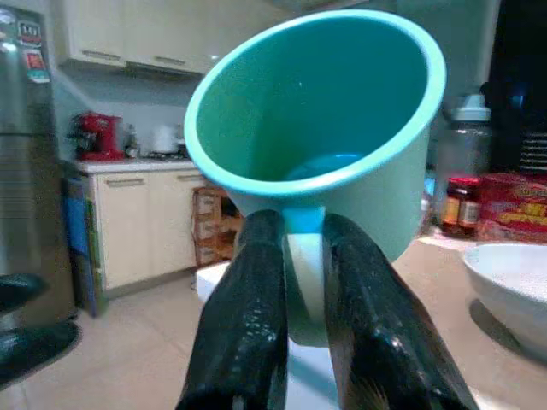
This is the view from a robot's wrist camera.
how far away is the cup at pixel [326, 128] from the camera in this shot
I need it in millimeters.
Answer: 165 mm.
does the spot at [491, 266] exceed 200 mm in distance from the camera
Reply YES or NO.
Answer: YES.
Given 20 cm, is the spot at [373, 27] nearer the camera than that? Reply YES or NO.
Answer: YES.
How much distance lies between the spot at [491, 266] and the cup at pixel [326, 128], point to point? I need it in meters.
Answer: 0.260 m.
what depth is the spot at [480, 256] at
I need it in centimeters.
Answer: 32.3 cm.
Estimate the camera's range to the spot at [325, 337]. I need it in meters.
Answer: 0.095 m.
